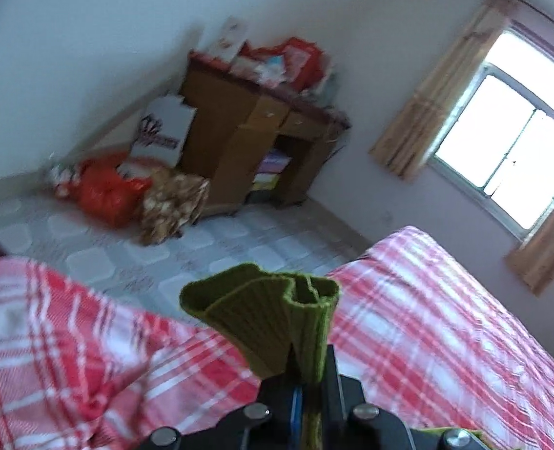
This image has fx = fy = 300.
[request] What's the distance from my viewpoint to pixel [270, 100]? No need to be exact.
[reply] The depth is 132 centimetres.
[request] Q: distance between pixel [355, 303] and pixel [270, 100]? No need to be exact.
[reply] About 114 centimetres apart.
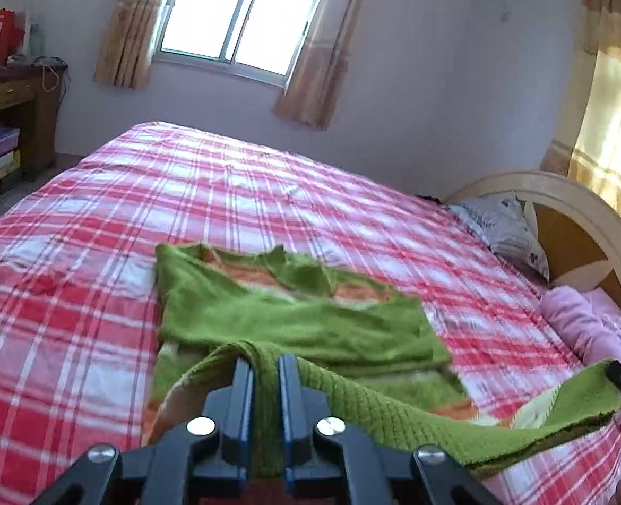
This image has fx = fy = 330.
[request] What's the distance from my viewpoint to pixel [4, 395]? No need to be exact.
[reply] The depth is 15 centimetres.
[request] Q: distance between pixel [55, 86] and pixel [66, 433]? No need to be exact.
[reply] About 213 centimetres apart.
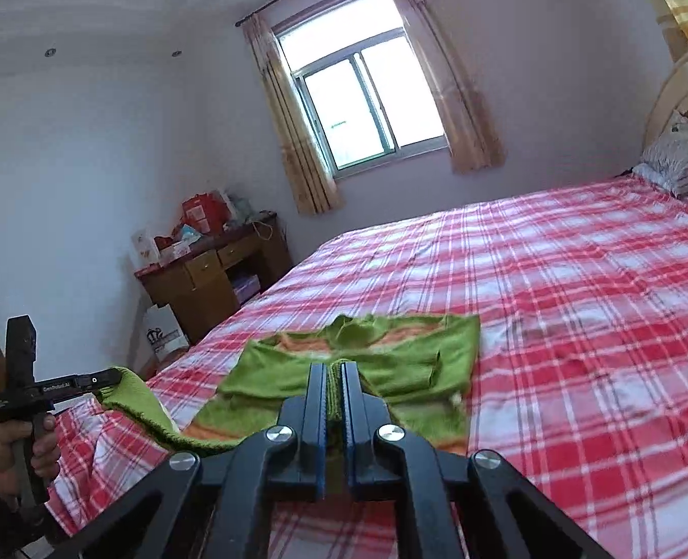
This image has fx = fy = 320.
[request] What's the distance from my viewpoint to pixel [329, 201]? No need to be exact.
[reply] The depth is 224 centimetres.
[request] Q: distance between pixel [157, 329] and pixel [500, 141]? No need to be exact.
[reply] About 255 centimetres apart.
